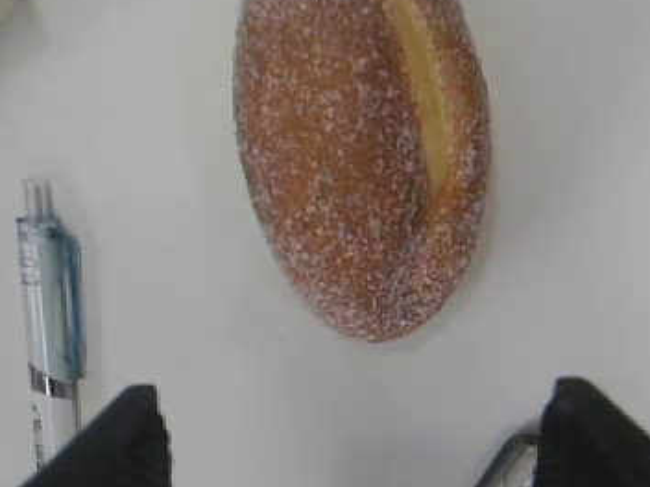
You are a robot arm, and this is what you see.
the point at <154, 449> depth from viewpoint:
0.110 m.
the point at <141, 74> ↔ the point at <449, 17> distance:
0.102 m.
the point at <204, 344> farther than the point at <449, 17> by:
0.063 m.
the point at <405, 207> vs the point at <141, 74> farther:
The point at <141, 74>.
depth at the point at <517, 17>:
0.257 m.
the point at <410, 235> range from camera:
0.214 m.
